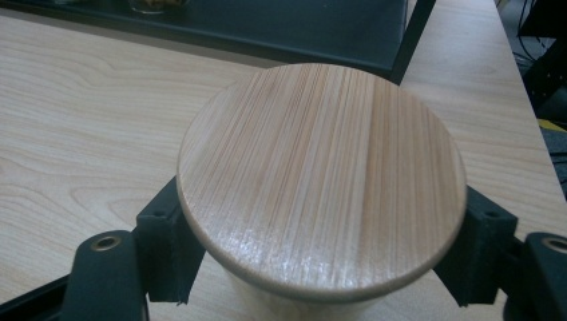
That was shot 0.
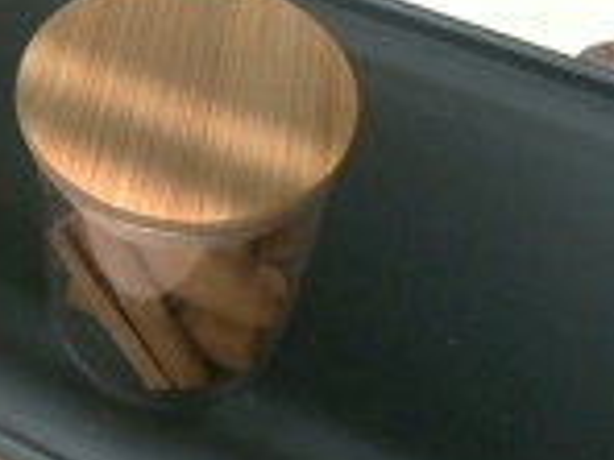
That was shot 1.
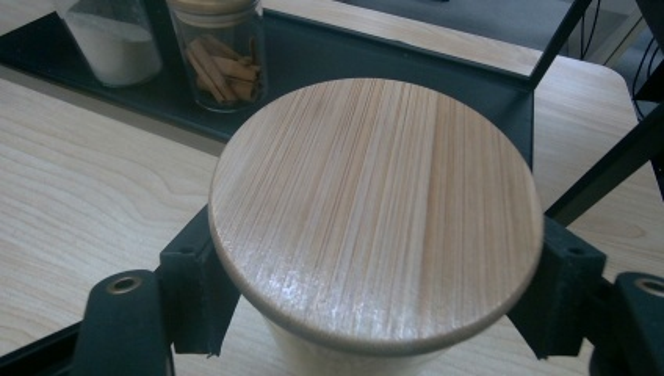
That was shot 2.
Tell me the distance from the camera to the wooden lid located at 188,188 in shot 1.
Roughly 6.1 in.

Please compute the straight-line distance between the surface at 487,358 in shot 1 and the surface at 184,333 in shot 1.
About 3.6 in, straight-line.

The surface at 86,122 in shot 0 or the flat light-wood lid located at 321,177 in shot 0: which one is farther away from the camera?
The surface at 86,122 in shot 0.

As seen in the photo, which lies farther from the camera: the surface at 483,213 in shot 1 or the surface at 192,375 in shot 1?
The surface at 483,213 in shot 1 is farther.

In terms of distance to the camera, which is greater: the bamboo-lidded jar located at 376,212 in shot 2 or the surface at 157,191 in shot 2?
That's the surface at 157,191 in shot 2.

